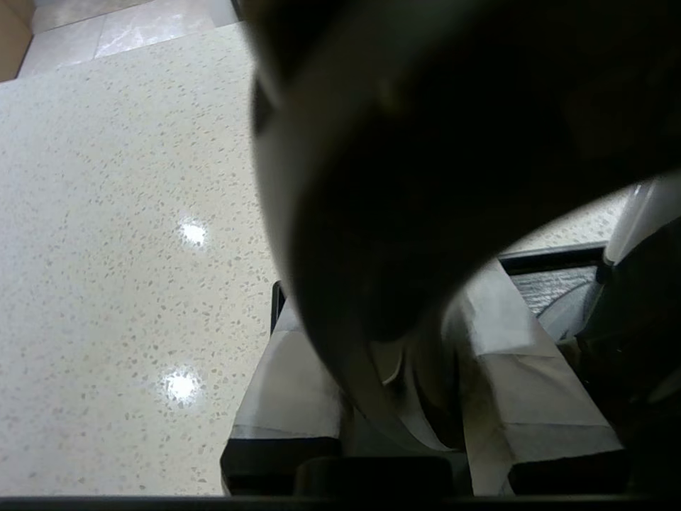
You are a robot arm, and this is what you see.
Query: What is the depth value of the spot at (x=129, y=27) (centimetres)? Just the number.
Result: 233.0
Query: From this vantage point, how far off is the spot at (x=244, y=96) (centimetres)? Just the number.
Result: 42.5
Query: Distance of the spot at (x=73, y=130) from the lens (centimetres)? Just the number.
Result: 46.1
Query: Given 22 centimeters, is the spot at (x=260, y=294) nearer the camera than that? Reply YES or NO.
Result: NO
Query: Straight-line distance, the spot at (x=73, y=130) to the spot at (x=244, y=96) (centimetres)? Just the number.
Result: 18.1
